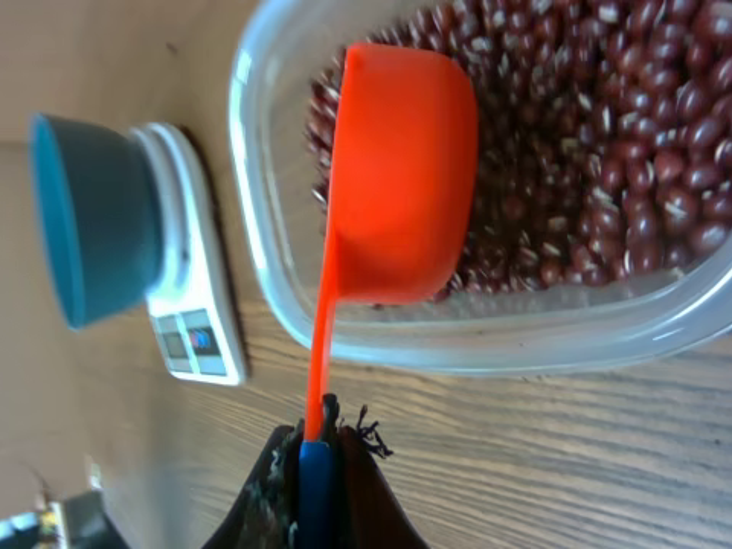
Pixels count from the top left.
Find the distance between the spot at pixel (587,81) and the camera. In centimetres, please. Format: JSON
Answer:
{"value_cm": 12.1}
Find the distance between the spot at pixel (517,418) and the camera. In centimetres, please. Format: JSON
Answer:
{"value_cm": 19.5}
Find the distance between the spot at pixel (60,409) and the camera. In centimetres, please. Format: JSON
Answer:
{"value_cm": 103.1}
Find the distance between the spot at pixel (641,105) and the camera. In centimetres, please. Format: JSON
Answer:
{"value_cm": 11.3}
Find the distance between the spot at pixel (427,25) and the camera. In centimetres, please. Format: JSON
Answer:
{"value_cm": 14.9}
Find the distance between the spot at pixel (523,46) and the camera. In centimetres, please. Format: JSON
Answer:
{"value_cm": 13.0}
